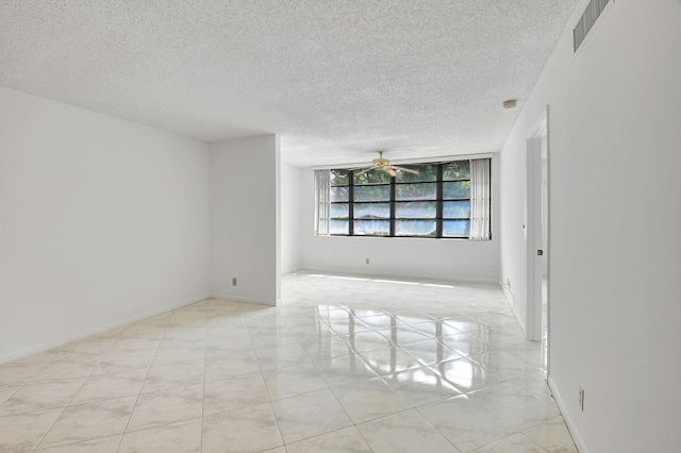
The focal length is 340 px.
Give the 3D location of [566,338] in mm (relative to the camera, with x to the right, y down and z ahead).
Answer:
(1420, 705, 2164)

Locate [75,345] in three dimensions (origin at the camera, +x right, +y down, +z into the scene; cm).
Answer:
(-271, 121, 351)

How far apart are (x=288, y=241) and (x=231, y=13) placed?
238 inches

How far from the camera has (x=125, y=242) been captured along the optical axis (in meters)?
4.19

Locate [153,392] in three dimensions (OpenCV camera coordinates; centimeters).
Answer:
(-139, 124, 257)

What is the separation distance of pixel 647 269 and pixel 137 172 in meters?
4.86

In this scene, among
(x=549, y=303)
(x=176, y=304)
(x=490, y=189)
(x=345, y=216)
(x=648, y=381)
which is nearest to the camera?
(x=648, y=381)

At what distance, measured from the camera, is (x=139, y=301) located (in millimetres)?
4383

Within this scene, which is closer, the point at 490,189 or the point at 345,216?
the point at 490,189

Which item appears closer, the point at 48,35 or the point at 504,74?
the point at 48,35

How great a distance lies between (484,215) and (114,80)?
20.0 ft

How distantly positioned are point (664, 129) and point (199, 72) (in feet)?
9.61

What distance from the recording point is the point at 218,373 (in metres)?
2.88

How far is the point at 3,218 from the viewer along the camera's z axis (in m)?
3.08

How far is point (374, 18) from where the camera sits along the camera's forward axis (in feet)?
6.64

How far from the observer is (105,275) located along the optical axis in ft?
13.0

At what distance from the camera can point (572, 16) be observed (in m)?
2.02

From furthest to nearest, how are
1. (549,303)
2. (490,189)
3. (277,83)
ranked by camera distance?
(490,189)
(277,83)
(549,303)

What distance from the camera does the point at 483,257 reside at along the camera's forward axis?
6.65m

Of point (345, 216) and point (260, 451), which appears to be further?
point (345, 216)

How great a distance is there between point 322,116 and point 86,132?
2.59 metres

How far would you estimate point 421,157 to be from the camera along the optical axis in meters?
6.91

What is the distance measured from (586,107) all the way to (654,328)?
1171 mm
